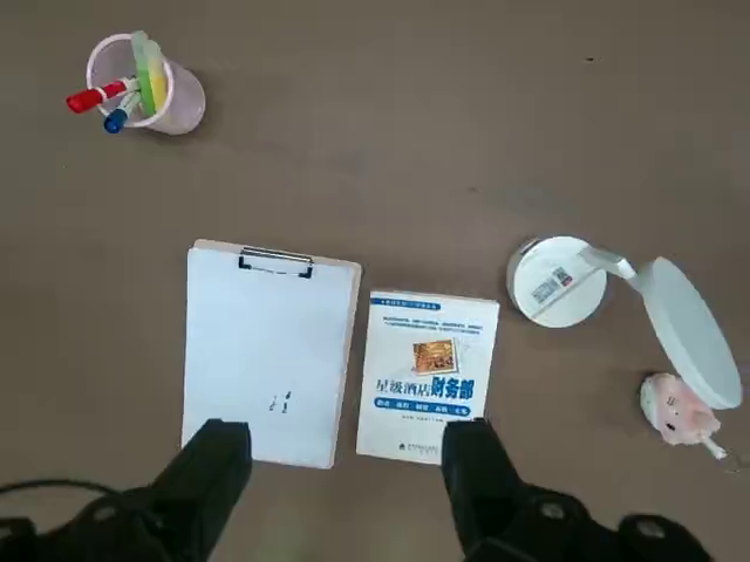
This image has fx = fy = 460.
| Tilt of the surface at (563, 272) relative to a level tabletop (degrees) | 2 deg |
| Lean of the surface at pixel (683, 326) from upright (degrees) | 35 deg |
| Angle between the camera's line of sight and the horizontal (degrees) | 78 deg |
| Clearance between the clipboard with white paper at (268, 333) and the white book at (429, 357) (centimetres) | 1.8 centimetres |
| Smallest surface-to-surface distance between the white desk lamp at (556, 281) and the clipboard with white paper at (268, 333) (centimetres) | 19.0 centimetres |
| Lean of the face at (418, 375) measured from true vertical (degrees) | 88 deg |
